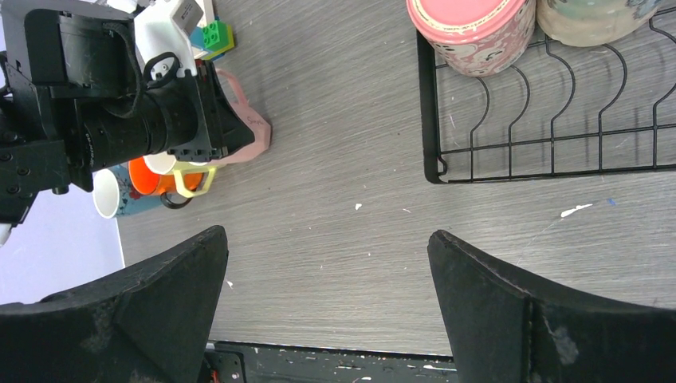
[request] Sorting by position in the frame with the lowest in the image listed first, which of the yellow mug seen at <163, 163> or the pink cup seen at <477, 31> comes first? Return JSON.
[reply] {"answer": "the yellow mug"}
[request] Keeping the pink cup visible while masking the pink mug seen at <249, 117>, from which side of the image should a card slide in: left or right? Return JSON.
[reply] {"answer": "left"}
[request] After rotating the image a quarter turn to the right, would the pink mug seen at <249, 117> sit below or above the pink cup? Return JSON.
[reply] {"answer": "above"}
